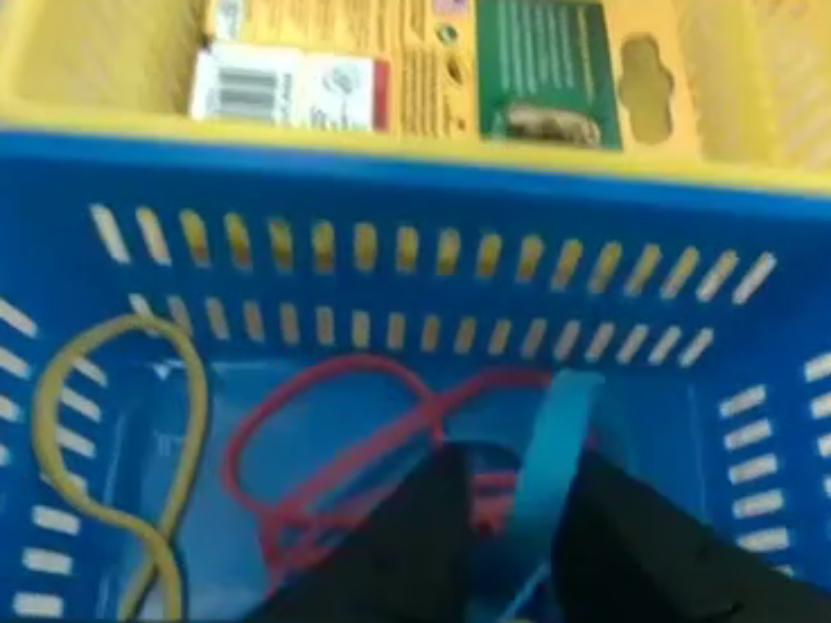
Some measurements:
* **the blue basket at <746, 301> horizontal side vs hand:** right
* **range to the yellow basket at <800, 102> from gripper tips:** 9.9 cm
* **Aim at the blue basket at <746, 301> image vertical direction:** up
